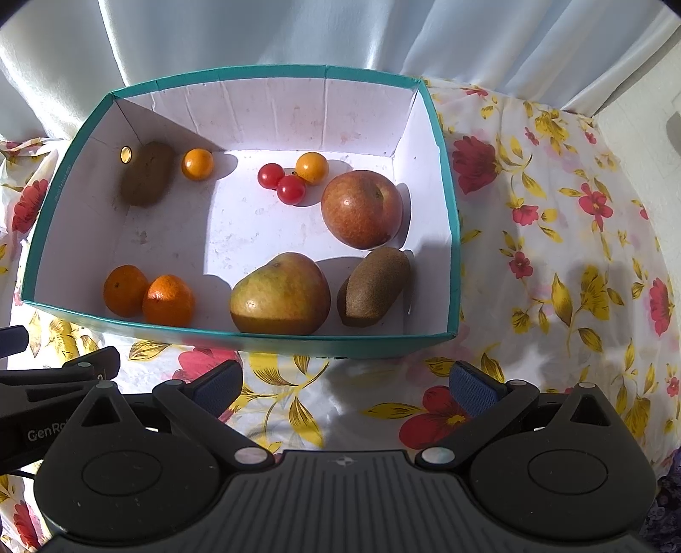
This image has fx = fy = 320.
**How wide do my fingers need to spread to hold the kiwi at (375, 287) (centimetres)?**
approximately 4 centimetres

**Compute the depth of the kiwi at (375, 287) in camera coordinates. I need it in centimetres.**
approximately 22 centimetres

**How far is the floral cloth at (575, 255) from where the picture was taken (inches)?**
approximately 12 inches

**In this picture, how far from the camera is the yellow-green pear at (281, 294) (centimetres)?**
approximately 19 centimetres

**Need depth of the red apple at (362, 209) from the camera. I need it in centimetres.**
approximately 23 centimetres

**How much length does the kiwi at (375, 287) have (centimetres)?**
approximately 7 centimetres

